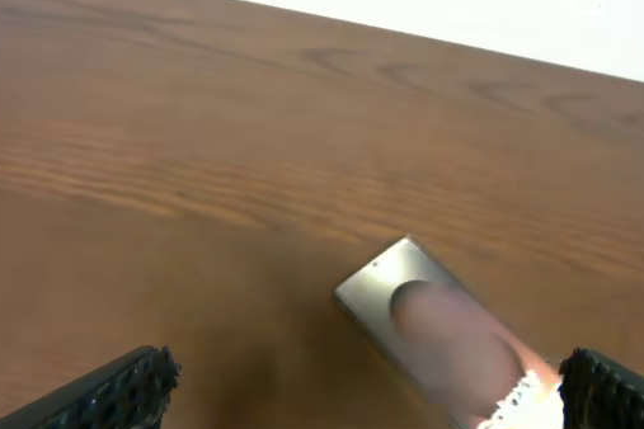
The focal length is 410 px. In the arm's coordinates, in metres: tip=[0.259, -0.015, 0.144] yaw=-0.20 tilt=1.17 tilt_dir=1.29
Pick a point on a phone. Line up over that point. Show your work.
Phone: at (450, 340)
Spot straight below the gripper: below the image
Offset right in the image ≈ 0.086 m
Offset up in the image ≈ 0.087 m
Image right, in the arm's axes = (cos(yaw), sin(yaw)) = (cos(-0.20), sin(-0.20)) = (0.980, -0.199)
Image up, in the arm's axes = (-sin(yaw), cos(yaw)) = (0.199, 0.980)
Move = offset right × image right + offset up × image up = 0.086 × (0.980, -0.199) + 0.087 × (0.199, 0.980) = (0.102, 0.068) m
Goal = tip + move = (0.259, -0.015) + (0.102, 0.068) = (0.361, 0.053) m
Distance to move = √(0.102² + 0.068²) = 0.123 m
Lined up already (within 0.02 m)? 0.123 ≥ 0.02, so no
